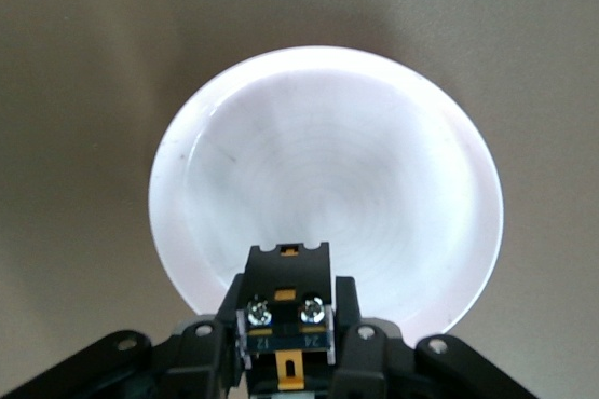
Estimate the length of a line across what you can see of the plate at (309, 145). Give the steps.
Real size: about 17.9 cm
Opposite edges: (153, 163), (501, 214)
Size in pixels = sqrt((501 - 153)^2 + (214 - 163)^2) = 352 px
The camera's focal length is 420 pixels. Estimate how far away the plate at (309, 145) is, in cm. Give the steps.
Distance from the camera = focal length * real size / size in pixels = 420 * 17.9 / 352 = 21.4 cm
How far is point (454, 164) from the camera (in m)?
0.209
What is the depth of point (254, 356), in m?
0.123
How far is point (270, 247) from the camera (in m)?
0.239
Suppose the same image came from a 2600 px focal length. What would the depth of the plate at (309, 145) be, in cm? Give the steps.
Distance from the camera = focal length * real size / size in pixels = 2600 * 17.9 / 352 = 132.2 cm
